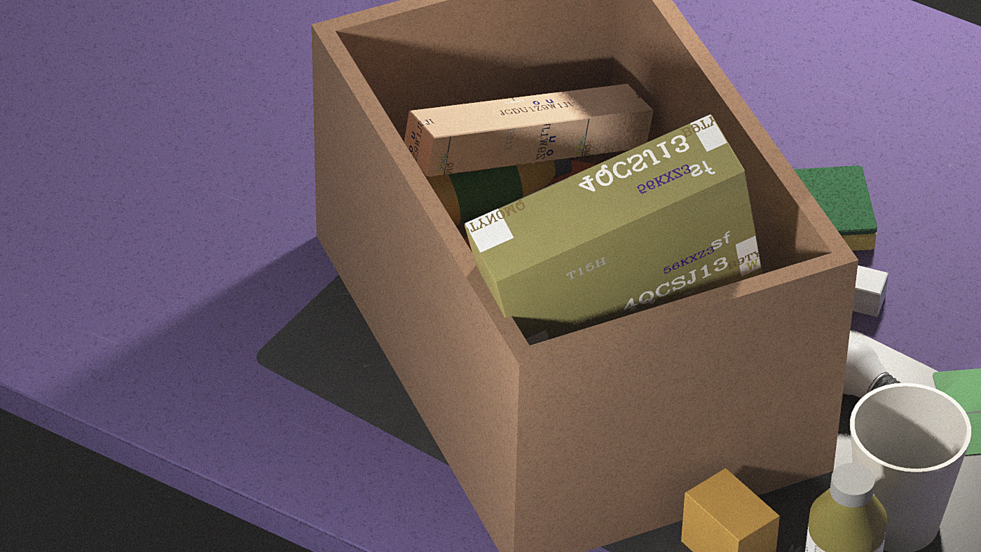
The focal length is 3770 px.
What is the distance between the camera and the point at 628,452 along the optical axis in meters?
2.678

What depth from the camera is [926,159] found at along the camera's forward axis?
3.036m

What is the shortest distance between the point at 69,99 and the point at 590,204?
64.7 centimetres

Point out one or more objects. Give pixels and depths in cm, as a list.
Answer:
- bottle (847, 514): 261.8 cm
- block (727, 518): 268.9 cm

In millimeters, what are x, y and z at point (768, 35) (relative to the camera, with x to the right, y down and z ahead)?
(231, -200, 3140)

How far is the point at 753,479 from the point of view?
2.761 meters

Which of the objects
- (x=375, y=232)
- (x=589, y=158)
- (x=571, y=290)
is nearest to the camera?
(x=571, y=290)

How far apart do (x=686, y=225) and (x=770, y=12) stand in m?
0.601

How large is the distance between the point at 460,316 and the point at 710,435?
204 millimetres

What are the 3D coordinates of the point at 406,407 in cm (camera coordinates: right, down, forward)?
(-6.3, 9.9, 283.4)

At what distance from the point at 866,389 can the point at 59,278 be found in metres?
0.630

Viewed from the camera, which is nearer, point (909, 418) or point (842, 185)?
point (909, 418)

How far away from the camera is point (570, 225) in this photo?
257.4 cm

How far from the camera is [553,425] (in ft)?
8.604

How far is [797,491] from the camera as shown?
2.780 meters

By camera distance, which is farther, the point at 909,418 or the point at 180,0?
the point at 180,0

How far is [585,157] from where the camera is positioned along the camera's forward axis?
3011 mm

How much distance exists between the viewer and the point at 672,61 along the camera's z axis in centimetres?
283.0
